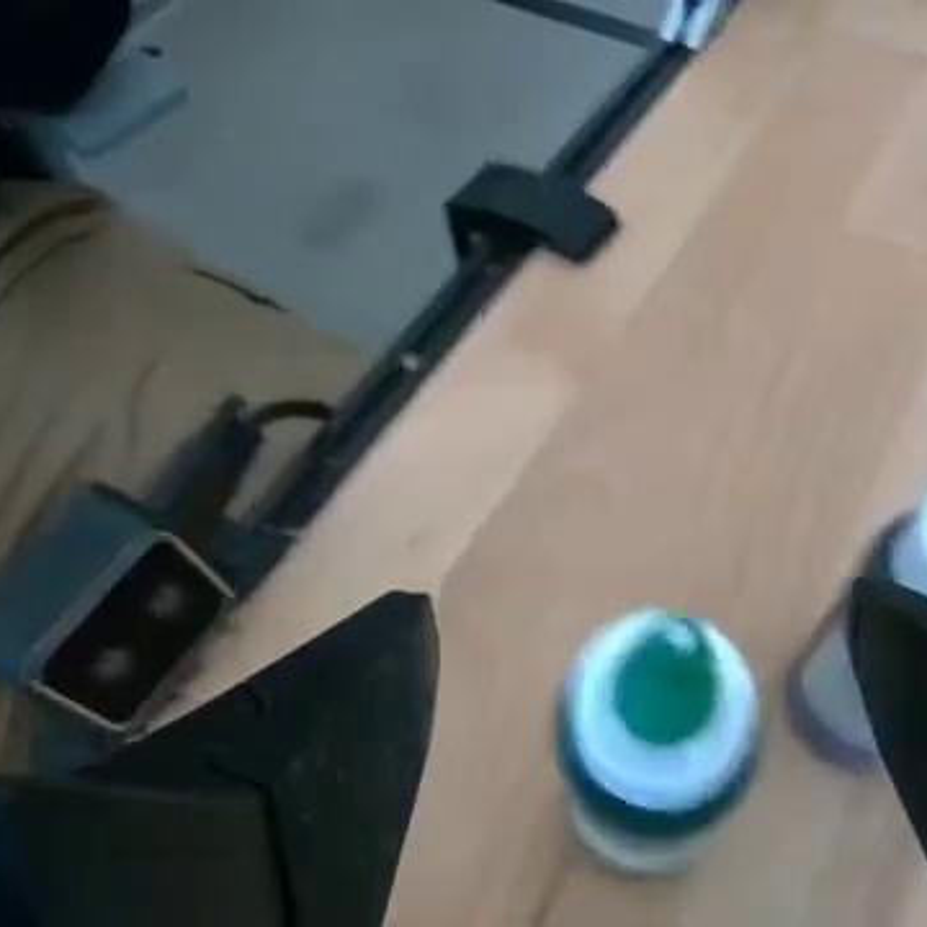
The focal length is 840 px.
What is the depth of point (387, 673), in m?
0.083
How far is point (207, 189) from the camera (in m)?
1.351
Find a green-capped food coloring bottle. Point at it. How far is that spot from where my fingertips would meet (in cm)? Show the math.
Where the fingertips would meet: pixel (653, 615), depth: about 10.9 cm
Green-capped food coloring bottle: pixel (655, 722), depth: about 11.1 cm
Ahead = object depth - fingertip depth = 11.1 - 10.9 = 0.2 cm
Right of the fingertips: about 0.0 cm
Down from the fingertips: about 1.4 cm
Straight-line distance = sqrt(ahead^2 + right^2 + down^2) = sqrt(0.2^2 + 0.0^2 + 1.4^2) = 1.4 cm
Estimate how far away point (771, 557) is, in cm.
22.9
